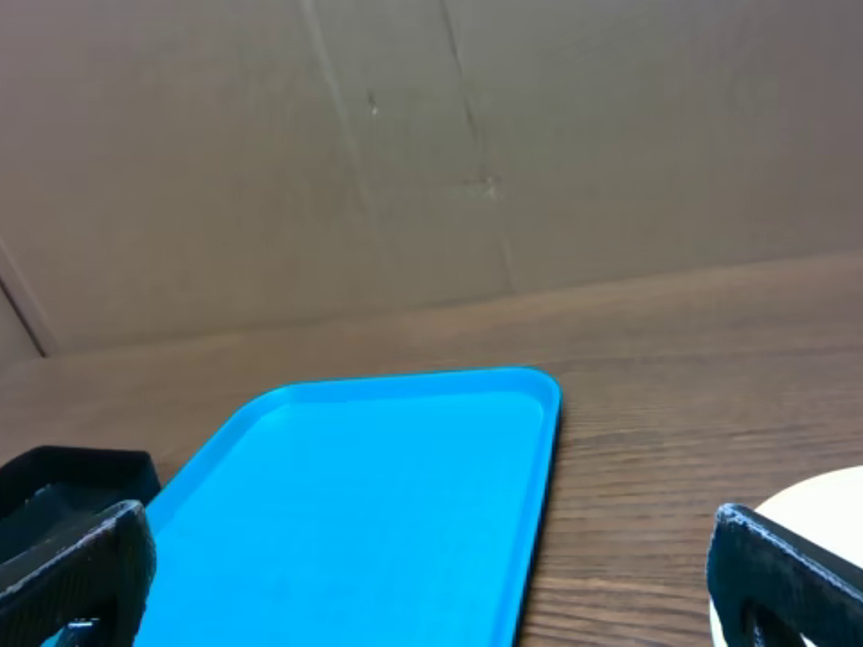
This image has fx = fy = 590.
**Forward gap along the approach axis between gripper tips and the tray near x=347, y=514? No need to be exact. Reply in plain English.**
Ignoring sideways offset, the tray near x=347, y=514 is ahead of the fingertips along the approach axis by 228 millimetres.

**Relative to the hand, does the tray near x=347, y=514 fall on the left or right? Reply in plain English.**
From the hand's current position, the tray near x=347, y=514 is to the left.

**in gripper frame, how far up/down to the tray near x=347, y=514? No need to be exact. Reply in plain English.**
The up/down move of the end effector in its own frame that lines it up with the tray near x=347, y=514 is 208 millimetres down.

